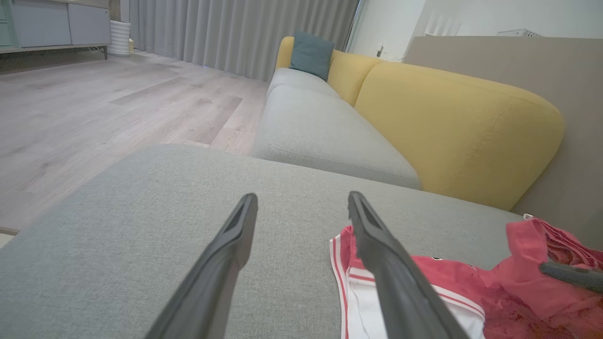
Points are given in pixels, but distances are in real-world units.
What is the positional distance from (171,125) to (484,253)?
61.15 inches

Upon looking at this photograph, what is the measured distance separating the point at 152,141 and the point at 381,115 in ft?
3.942

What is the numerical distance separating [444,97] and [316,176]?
642 millimetres

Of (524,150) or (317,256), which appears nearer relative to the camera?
(317,256)

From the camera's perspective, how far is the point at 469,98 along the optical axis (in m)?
0.712

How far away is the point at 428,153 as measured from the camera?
2.694 ft

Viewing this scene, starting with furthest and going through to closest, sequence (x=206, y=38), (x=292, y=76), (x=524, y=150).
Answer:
(x=206, y=38) > (x=292, y=76) > (x=524, y=150)

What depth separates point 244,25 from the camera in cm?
314.1

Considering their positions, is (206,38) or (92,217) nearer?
(92,217)

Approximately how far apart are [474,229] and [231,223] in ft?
1.722

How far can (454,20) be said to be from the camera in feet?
5.222

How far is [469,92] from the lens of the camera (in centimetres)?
72.2

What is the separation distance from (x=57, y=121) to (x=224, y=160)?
1.264m

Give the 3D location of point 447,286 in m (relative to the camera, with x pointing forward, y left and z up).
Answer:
(0.264, -0.172, -0.126)

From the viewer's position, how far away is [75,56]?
215.5 centimetres

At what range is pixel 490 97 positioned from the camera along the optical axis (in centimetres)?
65.5

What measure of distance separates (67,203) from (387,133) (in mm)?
1146

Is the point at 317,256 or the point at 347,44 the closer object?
the point at 317,256

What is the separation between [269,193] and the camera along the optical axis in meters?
0.383

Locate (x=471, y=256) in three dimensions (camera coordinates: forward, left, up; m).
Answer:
(0.366, -0.278, -0.126)

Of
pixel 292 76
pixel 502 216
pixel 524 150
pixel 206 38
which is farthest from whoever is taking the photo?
pixel 206 38

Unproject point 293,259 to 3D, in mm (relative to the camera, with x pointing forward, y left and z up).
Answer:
(281, 10, -98)

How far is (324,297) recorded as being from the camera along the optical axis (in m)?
0.250
